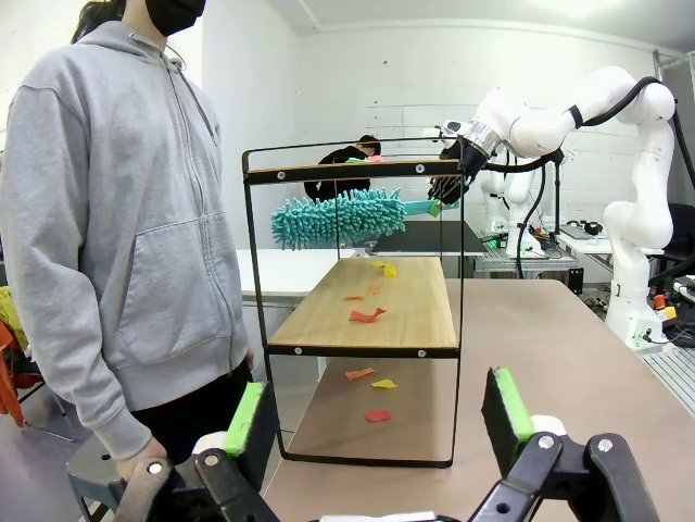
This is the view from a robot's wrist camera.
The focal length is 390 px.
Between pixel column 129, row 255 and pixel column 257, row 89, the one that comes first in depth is pixel column 129, row 255.
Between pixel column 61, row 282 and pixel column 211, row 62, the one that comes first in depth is pixel column 61, row 282.
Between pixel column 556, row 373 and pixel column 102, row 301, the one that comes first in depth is pixel column 102, row 301.
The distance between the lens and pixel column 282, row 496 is 38 centimeters.
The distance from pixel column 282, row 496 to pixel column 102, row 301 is 32 centimeters.
